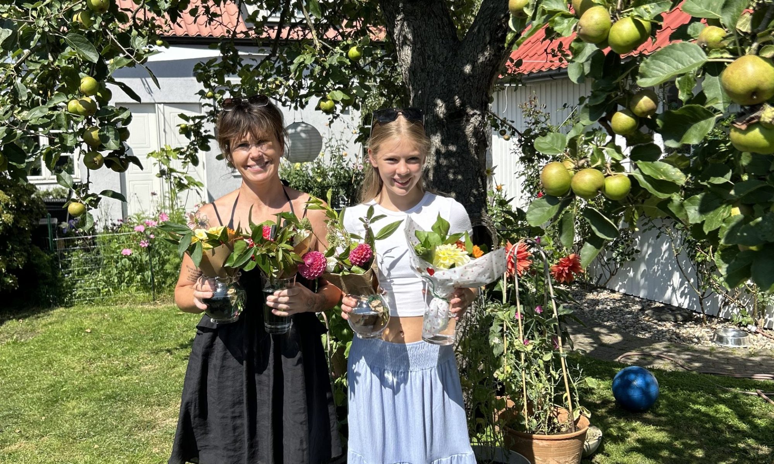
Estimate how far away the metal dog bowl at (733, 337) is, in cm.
583.2
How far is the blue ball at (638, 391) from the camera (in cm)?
418.4
